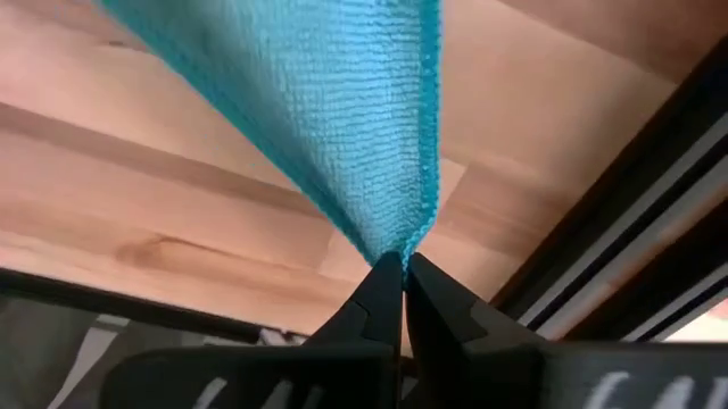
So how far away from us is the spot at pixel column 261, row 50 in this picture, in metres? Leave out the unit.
0.111
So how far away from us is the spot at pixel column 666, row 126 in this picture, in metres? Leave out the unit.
0.126
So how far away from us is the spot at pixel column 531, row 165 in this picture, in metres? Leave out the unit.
0.138
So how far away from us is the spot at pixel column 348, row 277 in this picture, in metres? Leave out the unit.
0.177
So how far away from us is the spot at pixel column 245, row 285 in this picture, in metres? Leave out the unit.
0.181
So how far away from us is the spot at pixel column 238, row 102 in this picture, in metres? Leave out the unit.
0.122
